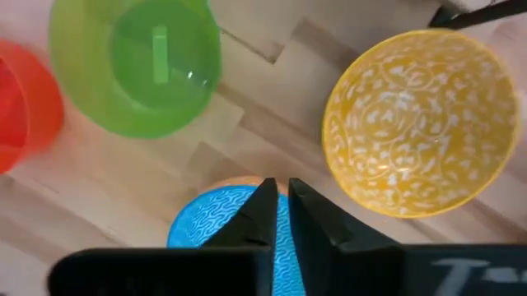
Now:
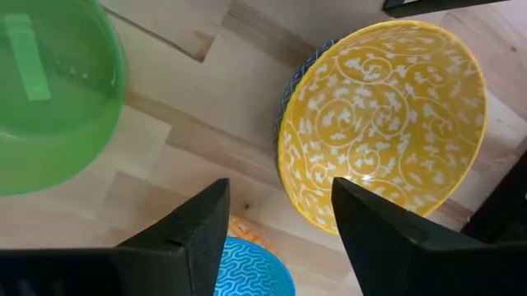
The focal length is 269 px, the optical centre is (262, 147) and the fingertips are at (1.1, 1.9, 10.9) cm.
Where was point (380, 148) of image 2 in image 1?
[422, 148]
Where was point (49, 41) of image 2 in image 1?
[175, 45]
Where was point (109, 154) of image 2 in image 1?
[196, 128]
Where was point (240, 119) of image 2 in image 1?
[299, 112]
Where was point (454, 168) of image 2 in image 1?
[488, 165]
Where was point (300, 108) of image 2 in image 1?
[347, 105]
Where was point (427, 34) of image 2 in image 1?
[458, 42]
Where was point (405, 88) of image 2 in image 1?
[446, 94]
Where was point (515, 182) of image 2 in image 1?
out of view
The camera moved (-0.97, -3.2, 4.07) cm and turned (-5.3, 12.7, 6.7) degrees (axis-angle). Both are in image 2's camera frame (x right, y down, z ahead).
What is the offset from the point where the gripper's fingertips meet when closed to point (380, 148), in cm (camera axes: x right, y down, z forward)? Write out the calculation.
In image 1: (422, 148)
Lens distortion: small
With the camera's turn undone = (422, 148) rotated by (5.3, -12.7, -6.7) degrees = (348, 110)
Shift in y = 110 - 148 = -38 px
Pixels from centre = 110 - 147 = -37 px
Depth = (focal length * move down - pixels from centre * move ahead) / shift = (269 * (-3.2) - (-37) * 4.07) / (-38) = (-860.8 - (-150.59)) / (-38) = -710.21 / (-38) = 18.7 cm
Right of the camera = (x - centre x) * depth / focal length = (380 - 262) * 18.7 / 269 = 8.2 cm
Down from the camera = (y - centre y) * depth / focal length = (148 - 147) * 18.7 / 269 = 0.1 cm
From the fingertips = (right, down, depth) - fingertips = (8.2, 0.1, 18.7) - (1.1, 1.9, 10.9) = (7.1, -1.8, 7.8) cm
Between the fingers? no
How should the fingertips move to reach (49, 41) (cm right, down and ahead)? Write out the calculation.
In image 1: (175, 45)
Lens distortion: small
With the camera's turn undone = (175, 45) rotated by (5.3, -12.7, -6.7) degrees = (82, 18)
Shift in x = 82 - 49 = 33 px
Pixels from centre = 82 - 262 = -180 px
Depth = (focal length * move right - pixels from centre * move ahead) / shift = (269 * (-0.97) - (-180) * 4.07) / 33 = (-260.93 - (-732.6)) / 33 = 471.67 / 33 = 14.3 cm
Right of the camera ~ -11.5 cm
Down from the camera ~ -5.7 cm
From the fingertips = (right, down, depth) - fingertips = (-11.5, -5.7, 14.3) - (1.1, 1.9, 10.9) = (-12.6, -7.6, 3.4) cm
Between the fingers? no
